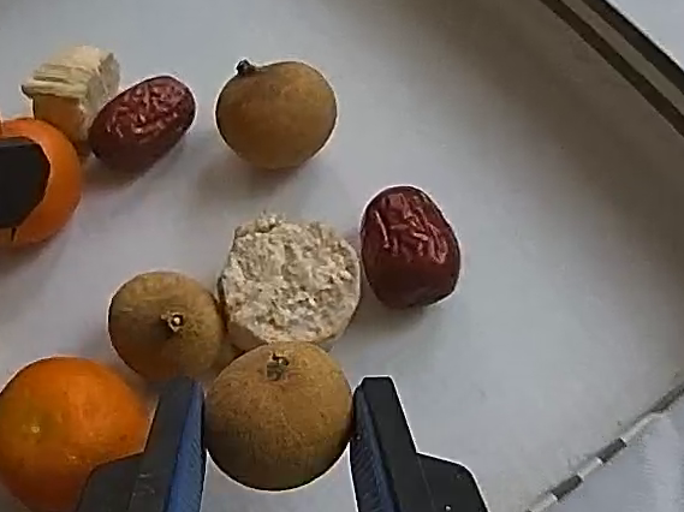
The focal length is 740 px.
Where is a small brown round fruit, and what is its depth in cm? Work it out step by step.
Location: (280, 404)
Opposite edges: (277, 345), (277, 489)
Size in the image = 489 - 345 = 144 px
Real size ≈ 2.3 cm
Depth = focal length · real size / size in the image = 740 · 2.3 / 144 = 11.8 cm
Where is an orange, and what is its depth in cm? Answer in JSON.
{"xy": [66, 415], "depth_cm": 13.3}
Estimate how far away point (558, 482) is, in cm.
13.9
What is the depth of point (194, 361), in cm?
14.8
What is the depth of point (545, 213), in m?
0.169
